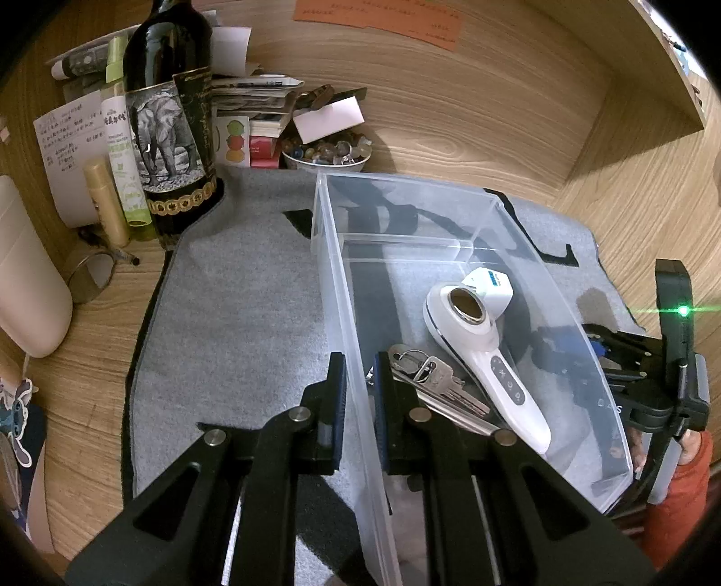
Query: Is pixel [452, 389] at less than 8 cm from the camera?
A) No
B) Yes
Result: A)
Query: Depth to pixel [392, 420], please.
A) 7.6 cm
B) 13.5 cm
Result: A)
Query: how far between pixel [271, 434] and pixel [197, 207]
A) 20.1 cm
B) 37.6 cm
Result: A)
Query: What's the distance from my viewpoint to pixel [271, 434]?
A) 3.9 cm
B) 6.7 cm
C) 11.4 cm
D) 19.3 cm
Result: B)
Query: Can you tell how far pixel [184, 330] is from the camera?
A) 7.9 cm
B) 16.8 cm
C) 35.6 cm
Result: B)
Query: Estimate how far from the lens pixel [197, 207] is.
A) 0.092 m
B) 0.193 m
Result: B)
